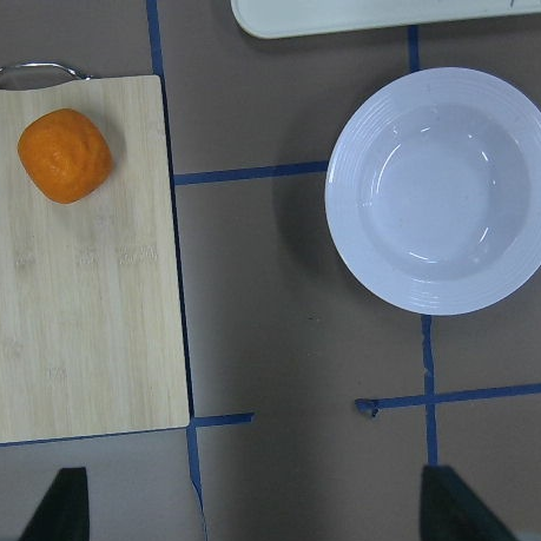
Tool frame: the orange near (64, 152)'s up/down offset from the tool axis? Answer in a sentence.
In the eye-in-hand camera, the up/down gap between the gripper's aim and the orange near (64, 152) is 130 millimetres up.
Horizontally speaking, is the round plate near (446, 187) right of the tool tip? Return a boolean.
True
In this picture, the orange near (64, 152) is left of the gripper or right? Answer in a sentence.
Relative to my fingers, the orange near (64, 152) is on my left.
State the up/down offset of the round plate near (446, 187) from the gripper's pointing line in the tool frame. Answer in a sentence.
From the hand camera's perspective, the round plate near (446, 187) is offset from the gripper centerline by 108 millimetres up.
